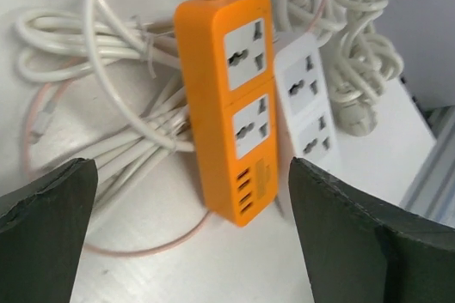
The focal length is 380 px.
fingertips to the orange power strip located at x=223, y=27, forward component along the tool axis only, in inches? A rough figure will do.
=> 3 inches.
How far forward along the gripper's axis does the white power strip located at x=306, y=130 sit relative to the gripper's fingertips, in inches? A rough figure will do.
=> 3 inches.
Does the end effector have to travel left to line up with the orange power strip located at x=223, y=27? (Y/N)
=> N.
Does the ray from the fingers go within 2 inches of the white power strip located at x=306, y=130? (Y/N)
=> N.
